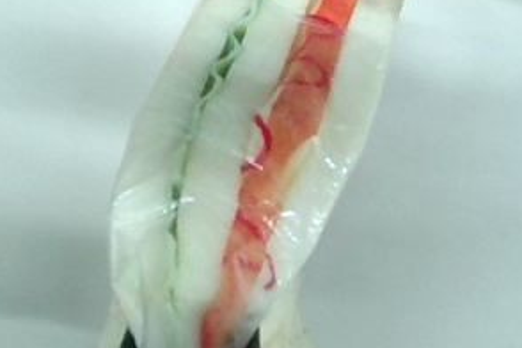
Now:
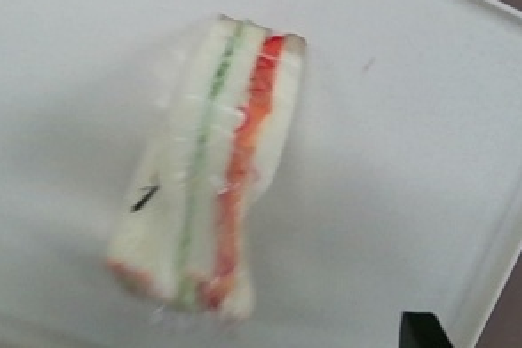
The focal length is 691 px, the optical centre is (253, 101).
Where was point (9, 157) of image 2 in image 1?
hidden
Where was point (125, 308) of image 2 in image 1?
out of view
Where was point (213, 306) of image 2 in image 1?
out of view
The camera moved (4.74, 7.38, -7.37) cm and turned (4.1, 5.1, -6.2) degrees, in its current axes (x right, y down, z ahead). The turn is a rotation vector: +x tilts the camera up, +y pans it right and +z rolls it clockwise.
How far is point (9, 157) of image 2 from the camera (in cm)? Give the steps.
Match in image 1: hidden, so can't triangulate
Depth by eye ≈ 34.0 cm
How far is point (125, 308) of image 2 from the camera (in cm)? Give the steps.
Match in image 1: out of view, so can't triangulate
Depth by eye ≈ 35.9 cm
